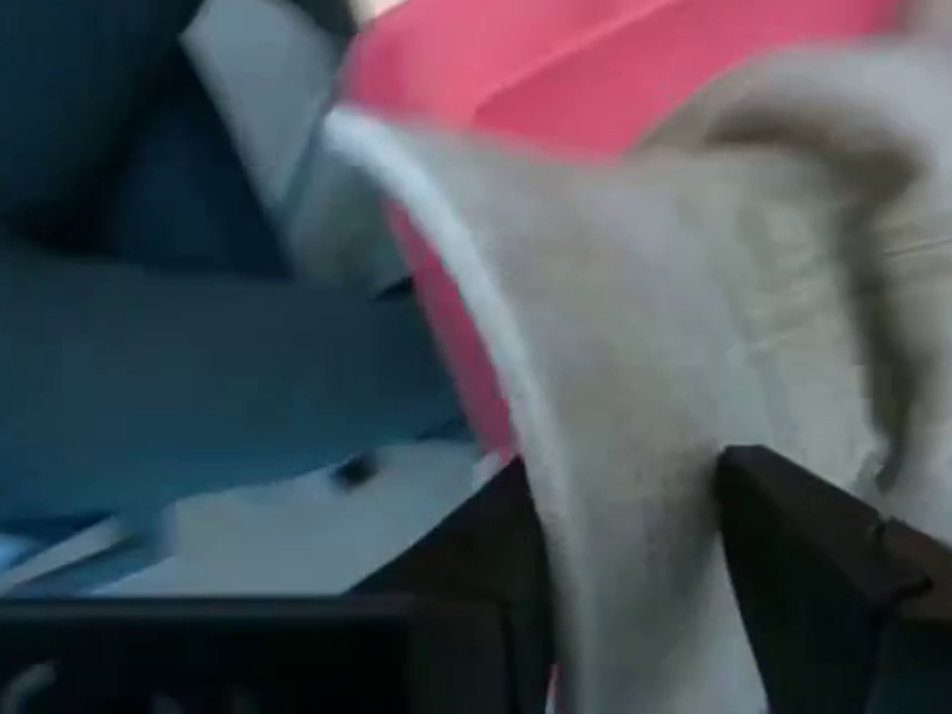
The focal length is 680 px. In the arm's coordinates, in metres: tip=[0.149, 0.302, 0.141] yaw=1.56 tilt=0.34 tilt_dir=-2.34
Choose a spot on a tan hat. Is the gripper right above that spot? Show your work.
Tan hat: pixel (625, 569)
Spot straight below the gripper: (645, 459)
Error right in the picture ≈ 0.001 m
Error up in the picture ≈ -0.006 m
Picture right, in the arm's axes = (cos(yaw), sin(yaw)) = (cos(1.56), sin(1.56)) = (0.011, 1.000)
Picture up, in the arm's axes = (-sin(yaw), cos(yaw)) = (-1.000, 0.011)
Move = error right × picture right + error up × picture up = 0.001 × (0.011, 1.000) + (-0.006) × (-1.000, 0.011) = (0.006, 0.001) m
Goal = tip + move = (0.149, 0.302) + (0.006, 0.001) = (0.155, 0.303) m
Length of the move = √(0.006² + 0.001²) = 0.006 m
Lined up (within 0.02 m)? 0.006 < 0.02, so yes
